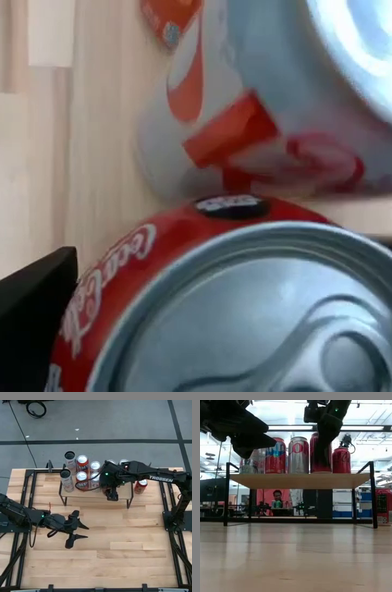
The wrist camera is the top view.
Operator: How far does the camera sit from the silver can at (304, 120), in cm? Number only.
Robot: 6.5
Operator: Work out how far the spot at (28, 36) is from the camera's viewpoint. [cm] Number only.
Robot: 29.6
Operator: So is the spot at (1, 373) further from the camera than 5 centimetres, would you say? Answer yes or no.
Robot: yes
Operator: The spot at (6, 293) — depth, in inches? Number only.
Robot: 2.7
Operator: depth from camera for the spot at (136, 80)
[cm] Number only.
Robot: 32.4
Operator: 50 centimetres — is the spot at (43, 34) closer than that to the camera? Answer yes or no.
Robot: yes
